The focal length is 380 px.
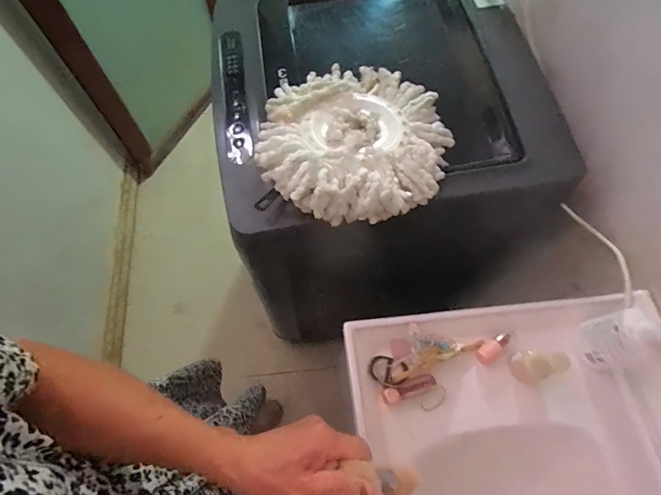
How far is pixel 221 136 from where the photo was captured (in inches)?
25.61

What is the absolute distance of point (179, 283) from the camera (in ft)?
5.067

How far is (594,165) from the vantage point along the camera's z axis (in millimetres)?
647

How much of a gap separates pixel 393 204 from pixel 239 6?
1.739 feet

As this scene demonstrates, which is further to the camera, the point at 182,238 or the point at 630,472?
the point at 182,238

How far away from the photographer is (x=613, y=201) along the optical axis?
0.634 meters

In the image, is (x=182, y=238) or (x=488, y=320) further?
(x=182, y=238)

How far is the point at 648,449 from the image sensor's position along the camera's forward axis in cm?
52.6

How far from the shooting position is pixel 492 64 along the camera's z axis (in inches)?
26.89

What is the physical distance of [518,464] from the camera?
594 mm

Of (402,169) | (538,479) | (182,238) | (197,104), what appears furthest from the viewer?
(182,238)

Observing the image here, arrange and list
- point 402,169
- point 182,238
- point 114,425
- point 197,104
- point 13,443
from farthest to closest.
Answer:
point 182,238 → point 197,104 → point 402,169 → point 114,425 → point 13,443

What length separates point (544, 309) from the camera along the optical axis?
56.1 cm

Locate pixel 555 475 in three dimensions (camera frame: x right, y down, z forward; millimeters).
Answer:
(339, 344, 576)

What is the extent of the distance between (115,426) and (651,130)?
31.60 inches

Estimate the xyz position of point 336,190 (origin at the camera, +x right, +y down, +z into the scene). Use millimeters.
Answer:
(8, -71, 481)

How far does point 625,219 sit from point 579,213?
0.214 feet

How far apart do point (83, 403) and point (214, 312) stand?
3.979 feet

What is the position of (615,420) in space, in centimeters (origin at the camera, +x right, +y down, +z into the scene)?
(40.8, 24.7, 54.7)

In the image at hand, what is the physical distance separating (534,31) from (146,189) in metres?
1.391

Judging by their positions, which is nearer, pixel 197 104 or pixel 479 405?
pixel 479 405

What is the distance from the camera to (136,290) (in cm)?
151.7

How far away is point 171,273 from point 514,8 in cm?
140.6
